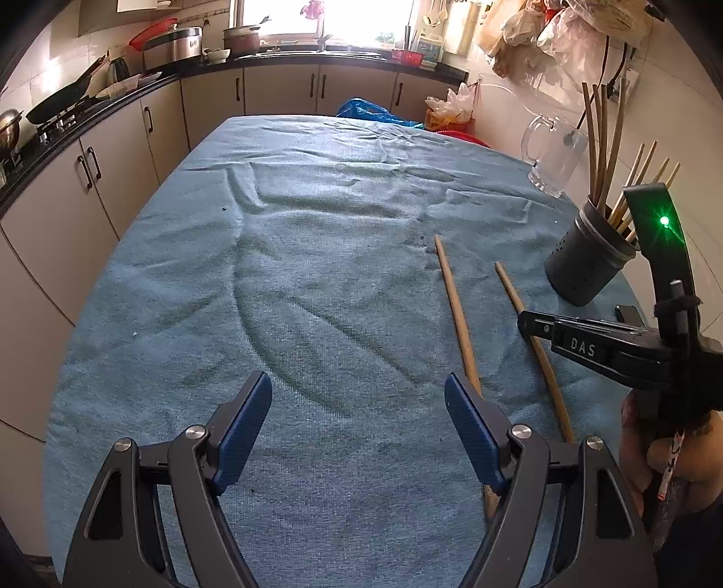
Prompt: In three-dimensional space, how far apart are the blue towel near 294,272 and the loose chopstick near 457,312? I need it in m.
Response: 0.126 m

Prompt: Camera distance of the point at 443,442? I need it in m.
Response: 0.146 m

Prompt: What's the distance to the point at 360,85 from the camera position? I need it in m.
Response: 1.021 m

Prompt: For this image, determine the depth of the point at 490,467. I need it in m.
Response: 0.066 m

